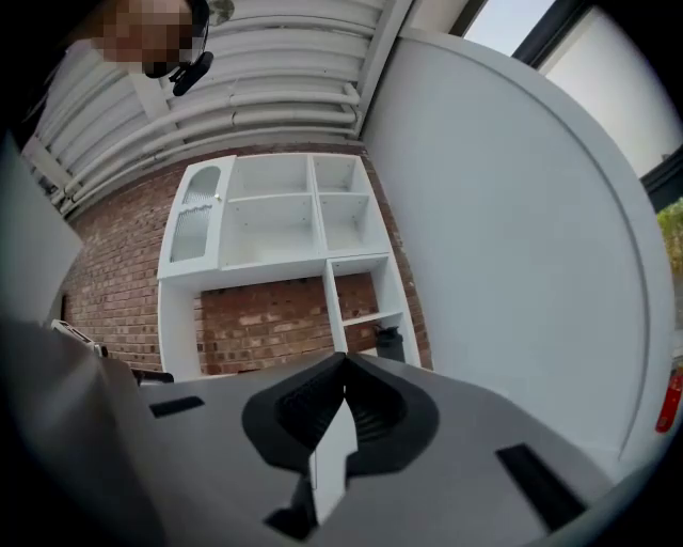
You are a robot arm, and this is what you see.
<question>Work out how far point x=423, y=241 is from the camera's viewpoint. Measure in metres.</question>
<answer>About 0.882 metres.</answer>
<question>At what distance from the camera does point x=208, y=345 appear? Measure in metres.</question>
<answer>About 0.650 metres.</answer>
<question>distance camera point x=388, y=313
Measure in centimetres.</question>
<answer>About 60.9 centimetres.</answer>
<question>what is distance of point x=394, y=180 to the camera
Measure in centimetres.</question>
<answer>About 104.3 centimetres.</answer>
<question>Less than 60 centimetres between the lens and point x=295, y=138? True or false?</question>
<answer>False.</answer>
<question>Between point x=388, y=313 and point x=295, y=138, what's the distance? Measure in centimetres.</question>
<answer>About 162.6 centimetres.</answer>
